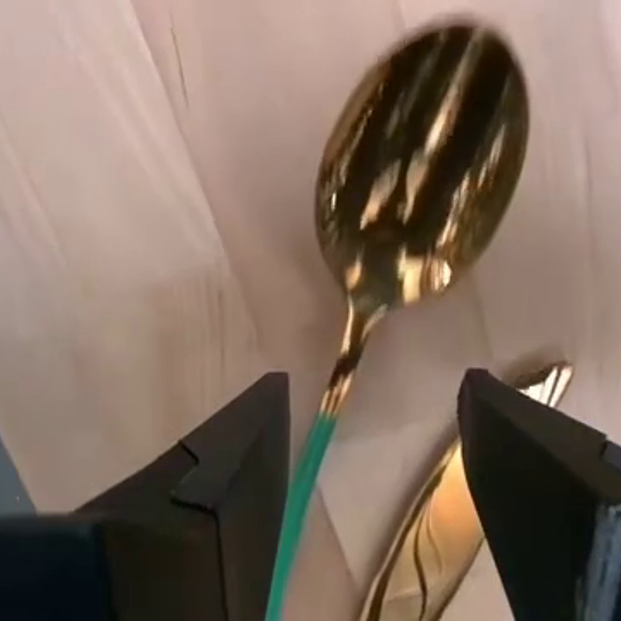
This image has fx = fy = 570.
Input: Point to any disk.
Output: Disk not visible.
Input: Locate a gold spoon and estimate the distance from the camera (centimeters).
Output: [426, 147], 9.8 centimeters
